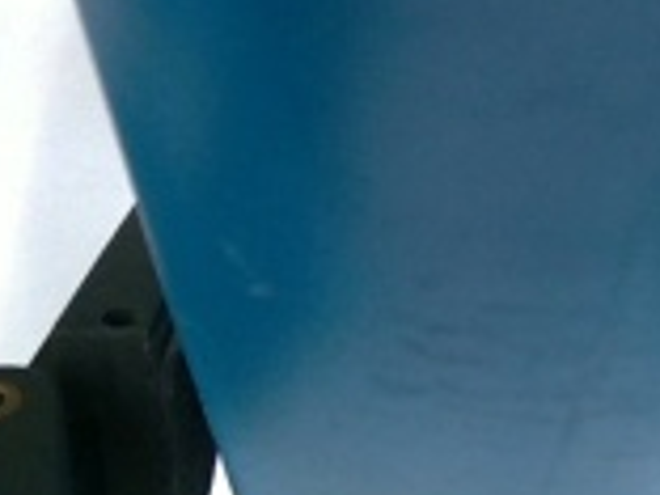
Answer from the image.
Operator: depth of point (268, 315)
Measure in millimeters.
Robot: About 61 mm.
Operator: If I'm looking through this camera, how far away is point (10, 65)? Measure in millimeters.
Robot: About 350 mm.
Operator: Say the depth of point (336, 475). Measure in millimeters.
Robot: About 74 mm.
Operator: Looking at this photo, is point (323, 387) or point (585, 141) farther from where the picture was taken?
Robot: Point (323, 387).
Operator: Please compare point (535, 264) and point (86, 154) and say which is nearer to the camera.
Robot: Point (535, 264).
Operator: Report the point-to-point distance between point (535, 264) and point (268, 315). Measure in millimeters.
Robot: About 19 mm.
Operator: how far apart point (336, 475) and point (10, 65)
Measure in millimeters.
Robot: About 314 mm.
